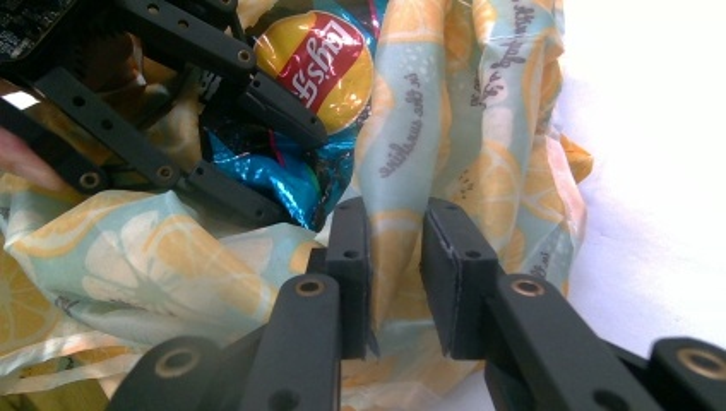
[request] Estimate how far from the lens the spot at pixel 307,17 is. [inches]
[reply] ~6.7 in.
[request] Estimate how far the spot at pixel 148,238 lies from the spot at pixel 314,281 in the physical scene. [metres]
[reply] ~0.051 m.
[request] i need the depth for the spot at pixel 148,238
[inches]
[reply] ~3.6 in.
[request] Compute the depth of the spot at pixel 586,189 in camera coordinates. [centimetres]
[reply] ~17.5 cm.
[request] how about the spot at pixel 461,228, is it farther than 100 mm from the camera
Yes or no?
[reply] No.
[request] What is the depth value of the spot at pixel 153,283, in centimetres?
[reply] ~9.0 cm.
